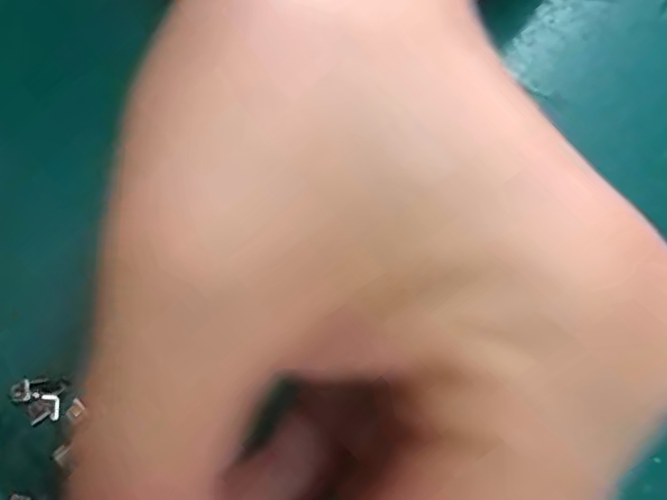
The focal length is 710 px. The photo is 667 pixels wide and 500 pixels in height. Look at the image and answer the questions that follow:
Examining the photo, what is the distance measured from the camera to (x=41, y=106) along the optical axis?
0.190 m

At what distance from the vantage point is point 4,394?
0.164m

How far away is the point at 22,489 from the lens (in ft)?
0.519

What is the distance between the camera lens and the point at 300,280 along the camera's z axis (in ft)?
0.283

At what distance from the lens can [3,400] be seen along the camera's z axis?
164mm

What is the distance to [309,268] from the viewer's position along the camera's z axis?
0.086 m
